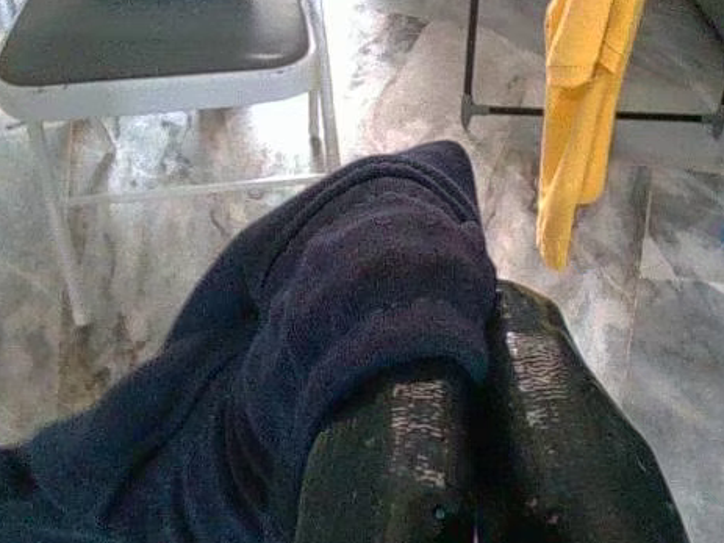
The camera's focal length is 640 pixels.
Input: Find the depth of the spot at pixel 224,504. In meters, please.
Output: Looks like 0.110 m.
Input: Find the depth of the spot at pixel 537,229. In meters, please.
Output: Looks like 1.045 m.
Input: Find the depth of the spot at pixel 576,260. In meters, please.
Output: Looks like 1.058 m.
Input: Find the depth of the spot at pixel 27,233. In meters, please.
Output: Looks like 1.110 m.
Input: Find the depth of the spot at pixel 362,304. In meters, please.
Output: Looks like 0.069 m.
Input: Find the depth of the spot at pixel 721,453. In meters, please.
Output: Looks like 0.837 m.
